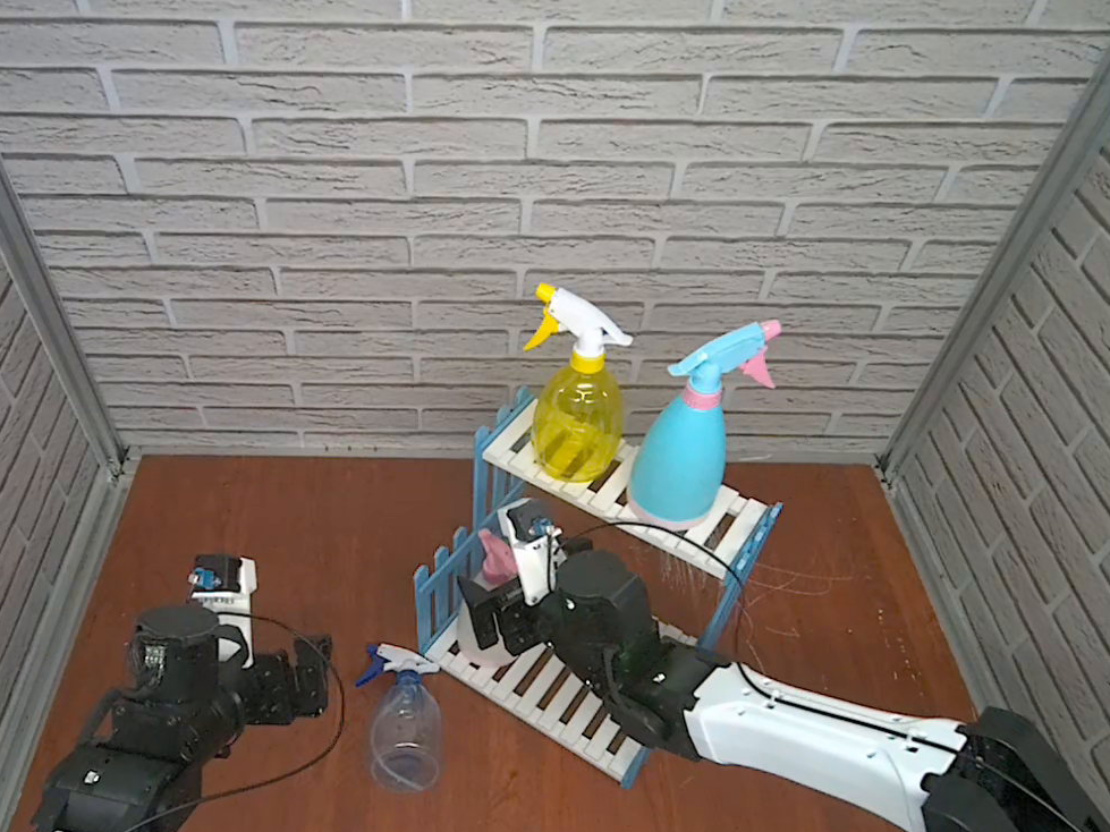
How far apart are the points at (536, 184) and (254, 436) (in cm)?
56.1
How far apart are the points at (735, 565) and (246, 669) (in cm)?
44.0
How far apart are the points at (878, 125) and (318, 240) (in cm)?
64.3
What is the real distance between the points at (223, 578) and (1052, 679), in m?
0.916
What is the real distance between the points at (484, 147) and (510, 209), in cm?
8.1
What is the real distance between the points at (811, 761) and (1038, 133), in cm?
79.1
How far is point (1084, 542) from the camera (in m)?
0.887
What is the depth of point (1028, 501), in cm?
98.2
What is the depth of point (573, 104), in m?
0.875
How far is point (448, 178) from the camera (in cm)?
93.7
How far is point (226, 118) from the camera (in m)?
0.888
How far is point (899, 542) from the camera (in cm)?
113.9
